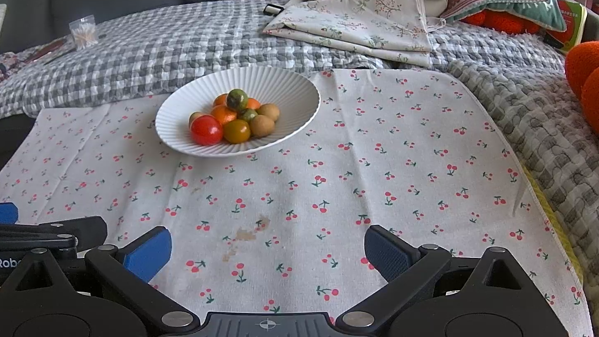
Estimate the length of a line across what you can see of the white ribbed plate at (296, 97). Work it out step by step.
Real size ≈ 20.9 cm
Opposite edges: (155, 128), (319, 94)
Size in the image = √((319 − 155)² + (128 − 94)²) = 167 px
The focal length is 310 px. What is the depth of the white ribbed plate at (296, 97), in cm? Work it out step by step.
Depth = focal length × real size ÷ size in the image = 310 × 20.9 ÷ 167 = 38.8 cm
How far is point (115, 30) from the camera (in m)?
0.76
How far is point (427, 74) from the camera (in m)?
0.43
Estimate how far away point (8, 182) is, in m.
0.37
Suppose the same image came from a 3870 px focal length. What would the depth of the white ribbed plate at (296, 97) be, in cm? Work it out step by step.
Depth = focal length × real size ÷ size in the image = 3870 × 20.9 ÷ 167 = 484.3 cm
